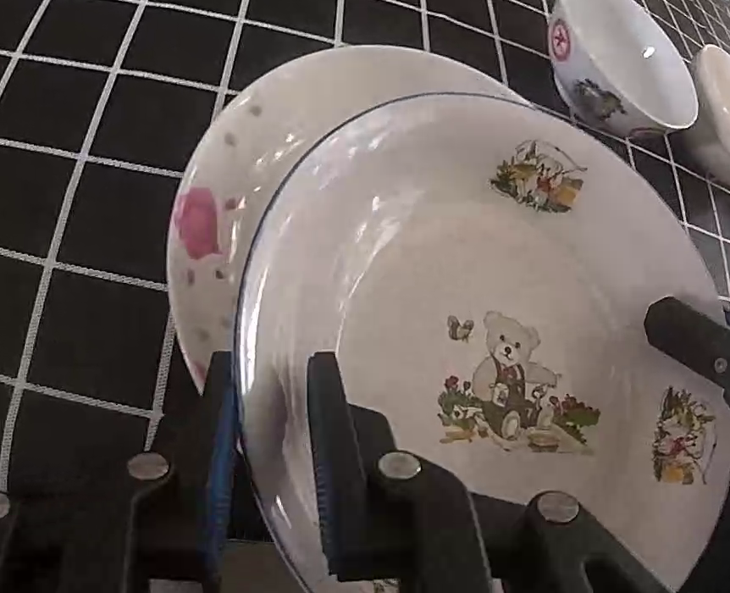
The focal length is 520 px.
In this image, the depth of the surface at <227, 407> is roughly 9.7 cm.
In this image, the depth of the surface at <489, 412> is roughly 16.0 cm.
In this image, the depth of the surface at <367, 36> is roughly 24.9 cm.
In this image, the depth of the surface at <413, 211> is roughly 16.3 cm.
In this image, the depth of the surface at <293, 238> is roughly 12.8 cm.
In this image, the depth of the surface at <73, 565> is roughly 5.4 cm.
